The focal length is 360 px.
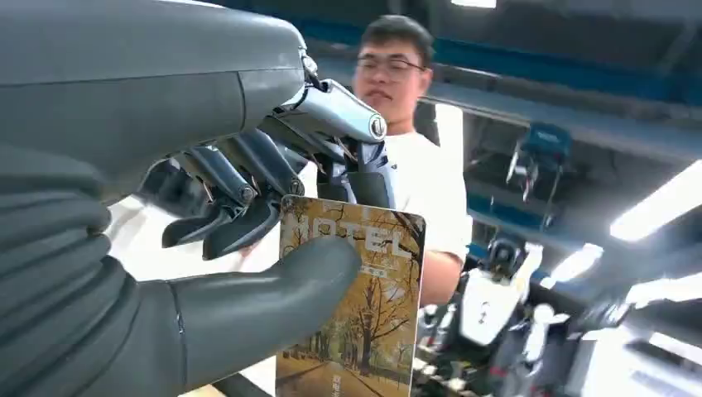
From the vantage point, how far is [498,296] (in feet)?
5.71
